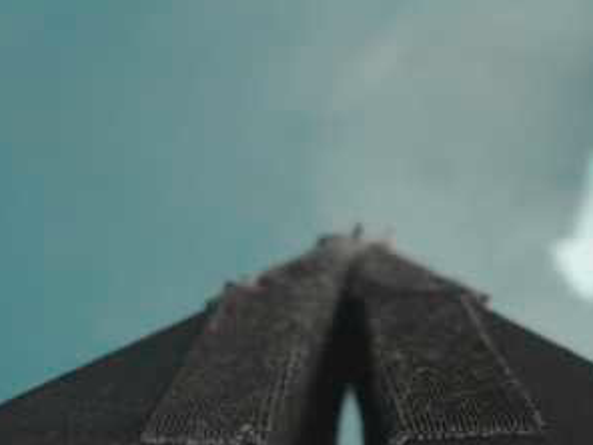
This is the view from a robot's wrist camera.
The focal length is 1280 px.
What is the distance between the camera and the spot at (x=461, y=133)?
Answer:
approx. 49.1 centimeters
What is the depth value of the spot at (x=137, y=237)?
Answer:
approx. 46.7 centimeters
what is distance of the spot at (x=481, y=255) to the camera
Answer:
approx. 45.4 centimeters
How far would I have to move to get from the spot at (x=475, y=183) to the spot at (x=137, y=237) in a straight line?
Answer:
approx. 12.7 centimeters
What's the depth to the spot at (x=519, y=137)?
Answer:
approx. 48.9 centimeters
